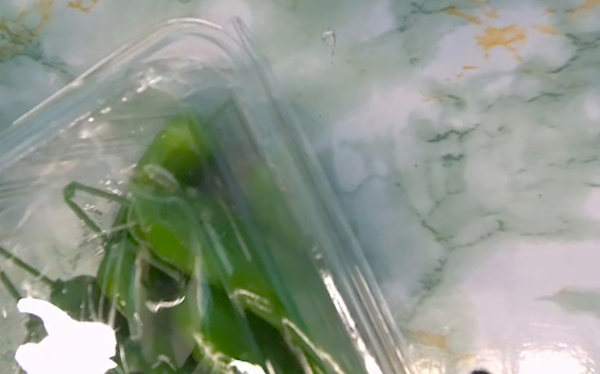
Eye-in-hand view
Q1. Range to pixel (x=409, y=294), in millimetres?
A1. 184 millimetres

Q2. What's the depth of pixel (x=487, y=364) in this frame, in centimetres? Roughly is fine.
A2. 18 centimetres

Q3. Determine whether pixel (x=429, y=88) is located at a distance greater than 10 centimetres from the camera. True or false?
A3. true

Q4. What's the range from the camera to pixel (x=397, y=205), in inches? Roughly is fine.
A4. 7 inches

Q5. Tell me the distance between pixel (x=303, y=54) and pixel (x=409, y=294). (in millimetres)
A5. 88 millimetres

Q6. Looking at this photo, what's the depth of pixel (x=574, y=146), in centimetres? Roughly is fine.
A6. 16 centimetres

